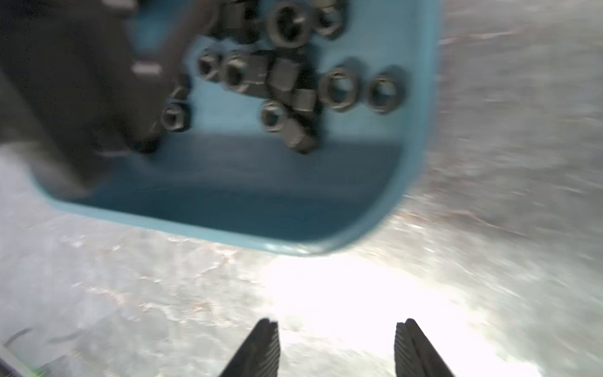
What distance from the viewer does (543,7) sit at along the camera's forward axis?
0.374ft

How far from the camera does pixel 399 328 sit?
8.9 cm

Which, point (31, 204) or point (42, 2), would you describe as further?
point (31, 204)

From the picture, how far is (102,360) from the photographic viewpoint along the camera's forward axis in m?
0.289

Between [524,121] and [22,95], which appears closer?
[22,95]

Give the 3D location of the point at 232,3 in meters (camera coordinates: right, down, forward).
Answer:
(-0.041, -0.105, 0.176)

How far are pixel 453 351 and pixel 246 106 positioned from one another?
0.580 ft

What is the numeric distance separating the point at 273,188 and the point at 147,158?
111 millimetres

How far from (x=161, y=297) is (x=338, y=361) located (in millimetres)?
150

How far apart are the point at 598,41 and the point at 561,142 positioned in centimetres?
4.1

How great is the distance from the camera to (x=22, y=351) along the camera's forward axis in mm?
354

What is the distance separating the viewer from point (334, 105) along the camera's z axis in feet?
0.501

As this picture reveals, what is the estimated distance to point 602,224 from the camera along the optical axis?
0.112 metres

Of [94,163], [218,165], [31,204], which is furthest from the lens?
[31,204]

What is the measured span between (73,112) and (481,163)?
15.8cm

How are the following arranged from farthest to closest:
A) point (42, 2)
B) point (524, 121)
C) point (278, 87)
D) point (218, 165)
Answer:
point (218, 165)
point (278, 87)
point (524, 121)
point (42, 2)

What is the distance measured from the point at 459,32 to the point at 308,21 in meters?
0.078

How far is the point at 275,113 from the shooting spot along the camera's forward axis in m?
0.176

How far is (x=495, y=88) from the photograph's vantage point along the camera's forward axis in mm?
126

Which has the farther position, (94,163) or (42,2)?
(94,163)

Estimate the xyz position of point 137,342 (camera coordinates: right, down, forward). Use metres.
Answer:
(-0.136, 0.120, 0.265)

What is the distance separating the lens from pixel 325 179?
0.553 ft

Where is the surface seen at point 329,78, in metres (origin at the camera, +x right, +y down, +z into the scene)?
(0.016, -0.056, 0.153)
